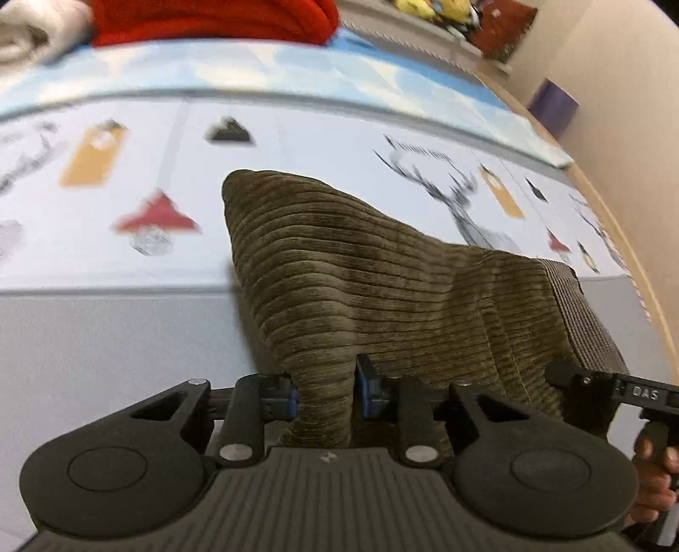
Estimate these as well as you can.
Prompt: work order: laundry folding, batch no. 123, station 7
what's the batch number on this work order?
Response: the batch number is 123.

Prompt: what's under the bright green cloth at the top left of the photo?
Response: the cloth up there is red, not green, and it's sitting on a light blue and white patterned fabric.

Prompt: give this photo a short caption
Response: gripper holding up ribbed brown fabric

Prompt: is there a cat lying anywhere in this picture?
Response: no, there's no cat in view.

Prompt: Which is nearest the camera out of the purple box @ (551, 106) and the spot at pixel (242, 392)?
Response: the spot at pixel (242, 392)

